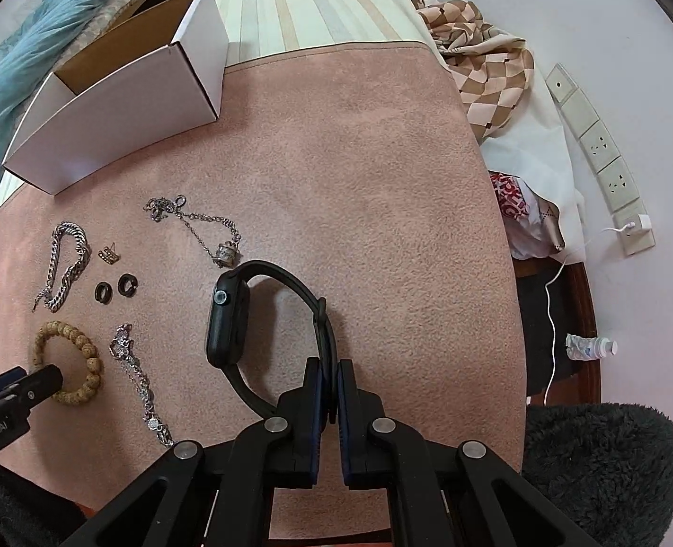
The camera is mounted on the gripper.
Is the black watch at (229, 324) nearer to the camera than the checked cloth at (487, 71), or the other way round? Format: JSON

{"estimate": "black watch"}

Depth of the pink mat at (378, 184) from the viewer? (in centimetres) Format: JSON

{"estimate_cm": 15.0}

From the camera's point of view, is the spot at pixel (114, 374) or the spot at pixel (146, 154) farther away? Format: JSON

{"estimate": "spot at pixel (146, 154)"}

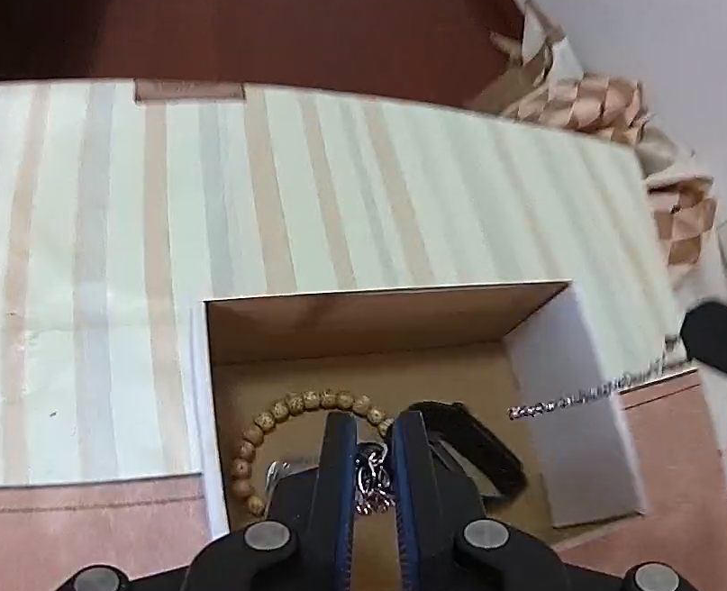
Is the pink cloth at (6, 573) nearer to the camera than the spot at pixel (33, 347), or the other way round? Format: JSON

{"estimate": "pink cloth at (6, 573)"}

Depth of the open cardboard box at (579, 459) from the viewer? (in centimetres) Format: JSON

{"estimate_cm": 25.3}

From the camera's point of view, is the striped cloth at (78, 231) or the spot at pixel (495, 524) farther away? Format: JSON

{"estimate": "striped cloth at (78, 231)"}

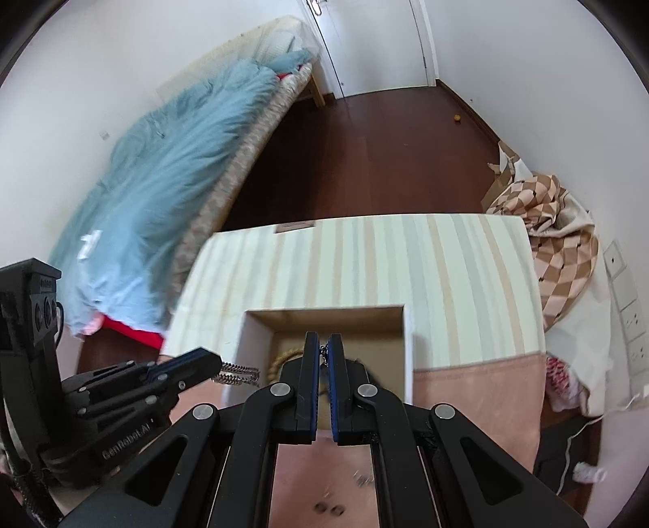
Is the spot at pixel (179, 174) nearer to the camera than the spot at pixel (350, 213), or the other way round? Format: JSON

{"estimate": "spot at pixel (179, 174)"}

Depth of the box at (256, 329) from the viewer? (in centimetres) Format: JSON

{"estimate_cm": 28.5}

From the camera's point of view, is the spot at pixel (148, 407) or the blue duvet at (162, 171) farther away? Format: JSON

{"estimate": "blue duvet at (162, 171)"}

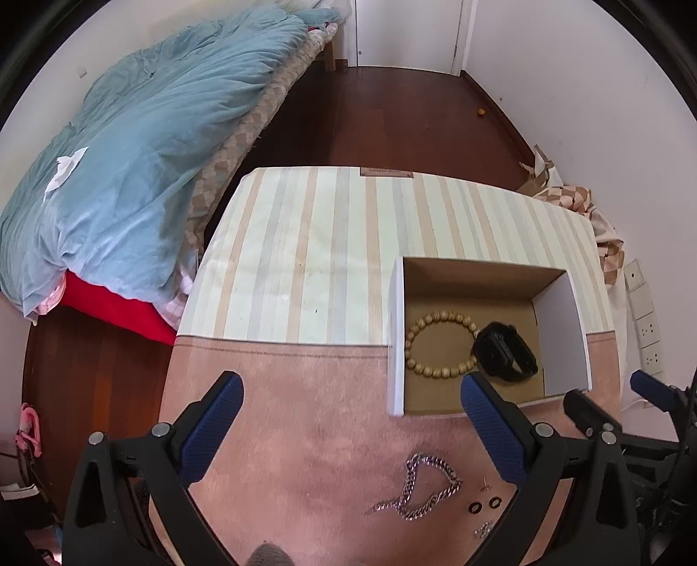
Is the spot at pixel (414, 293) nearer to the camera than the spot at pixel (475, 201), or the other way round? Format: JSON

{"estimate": "spot at pixel (414, 293)"}

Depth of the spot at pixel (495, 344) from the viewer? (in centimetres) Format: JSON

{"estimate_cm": 20.5}

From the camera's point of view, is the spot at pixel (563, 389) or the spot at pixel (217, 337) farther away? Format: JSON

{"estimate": "spot at pixel (217, 337)"}

